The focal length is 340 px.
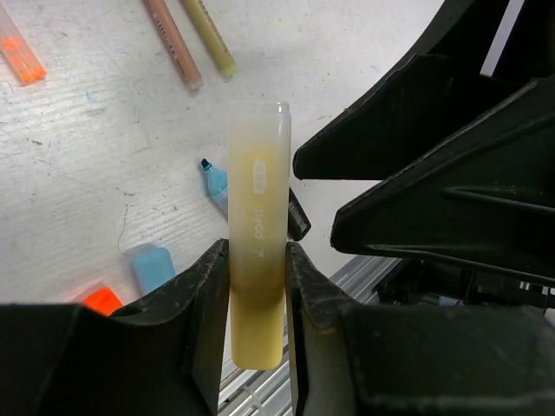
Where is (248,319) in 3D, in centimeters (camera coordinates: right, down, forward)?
(-0.9, 4.5, 14.1)

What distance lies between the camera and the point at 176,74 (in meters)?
0.237

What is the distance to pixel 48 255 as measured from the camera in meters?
0.194

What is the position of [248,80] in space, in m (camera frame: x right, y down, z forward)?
(-0.018, -0.106, 0.276)

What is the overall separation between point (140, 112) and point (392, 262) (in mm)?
346

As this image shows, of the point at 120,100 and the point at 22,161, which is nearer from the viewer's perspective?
the point at 22,161

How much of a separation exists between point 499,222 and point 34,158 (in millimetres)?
221

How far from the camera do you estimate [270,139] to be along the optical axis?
0.402ft

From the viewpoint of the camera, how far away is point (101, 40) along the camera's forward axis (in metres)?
0.205

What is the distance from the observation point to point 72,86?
19.7 cm

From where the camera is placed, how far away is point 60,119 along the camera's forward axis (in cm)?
19.4

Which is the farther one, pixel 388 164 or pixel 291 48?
pixel 291 48

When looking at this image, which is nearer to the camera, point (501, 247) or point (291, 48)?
point (501, 247)

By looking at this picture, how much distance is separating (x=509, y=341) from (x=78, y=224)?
8.67 inches

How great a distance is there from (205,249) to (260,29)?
185 millimetres

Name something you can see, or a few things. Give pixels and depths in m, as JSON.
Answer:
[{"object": "yellow highlighter", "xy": [257, 208], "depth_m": 0.129}]

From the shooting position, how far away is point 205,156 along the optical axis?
0.254 m

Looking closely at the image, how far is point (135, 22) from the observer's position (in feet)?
0.712
